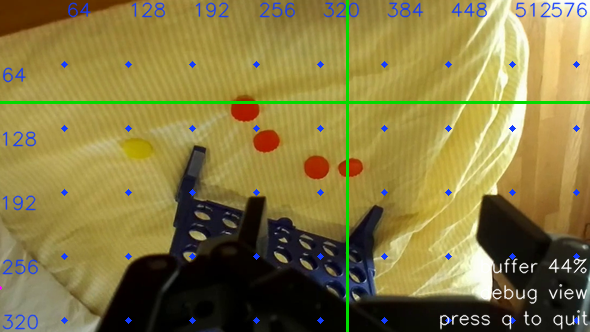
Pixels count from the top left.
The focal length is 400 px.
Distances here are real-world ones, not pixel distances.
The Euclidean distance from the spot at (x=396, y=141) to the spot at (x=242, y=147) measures 7 in.
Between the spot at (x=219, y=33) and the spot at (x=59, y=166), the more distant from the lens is the spot at (x=59, y=166).
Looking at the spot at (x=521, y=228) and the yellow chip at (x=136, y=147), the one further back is the yellow chip at (x=136, y=147).
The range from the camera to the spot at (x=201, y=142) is 19 in.
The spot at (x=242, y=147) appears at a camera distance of 19 in.
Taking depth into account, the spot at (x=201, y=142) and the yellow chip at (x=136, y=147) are 3 in apart.
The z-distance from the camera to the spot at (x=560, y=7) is 49 in.
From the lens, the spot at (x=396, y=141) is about 19 in away.
